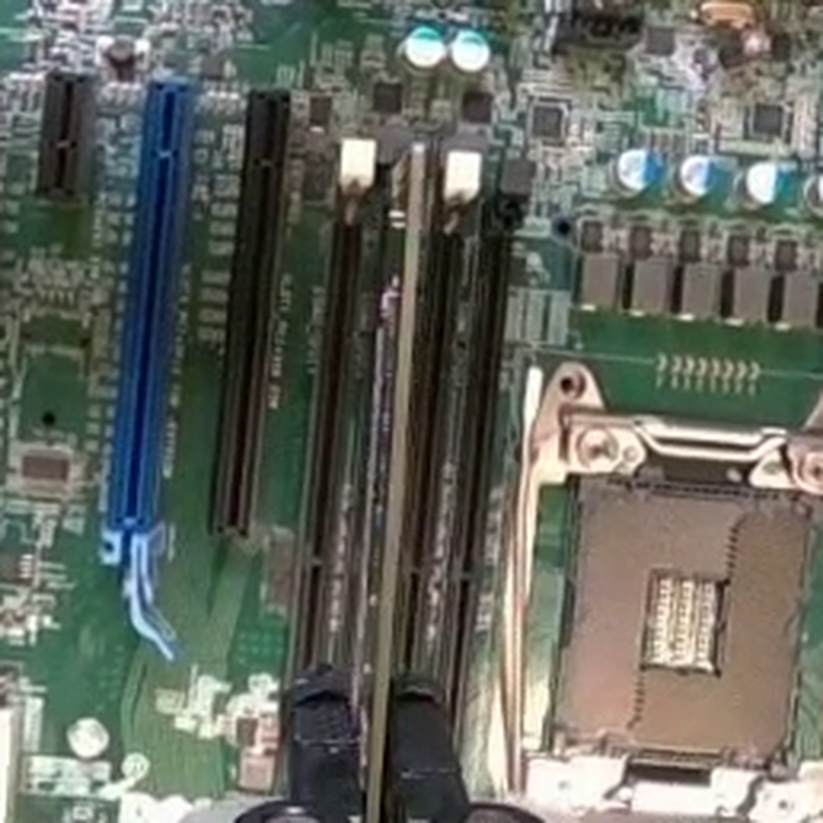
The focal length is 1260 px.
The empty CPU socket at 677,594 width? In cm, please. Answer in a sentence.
To fit around the empty CPU socket at 677,594, the fingers should spread 4.6 cm.
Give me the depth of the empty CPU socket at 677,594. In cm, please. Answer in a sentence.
From where the picture was taken, the empty CPU socket at 677,594 is about 25.9 cm away.
